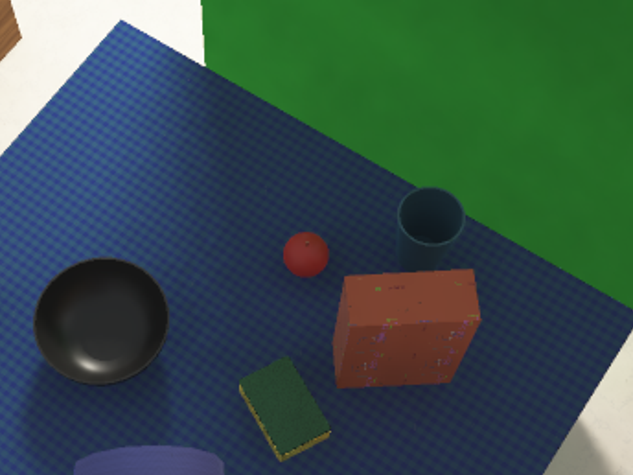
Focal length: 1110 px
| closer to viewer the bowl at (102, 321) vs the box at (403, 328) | box |
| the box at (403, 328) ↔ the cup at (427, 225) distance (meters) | 0.28 |
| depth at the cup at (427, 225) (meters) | 1.53 |
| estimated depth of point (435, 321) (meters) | 1.27 |
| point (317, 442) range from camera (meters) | 1.41 |
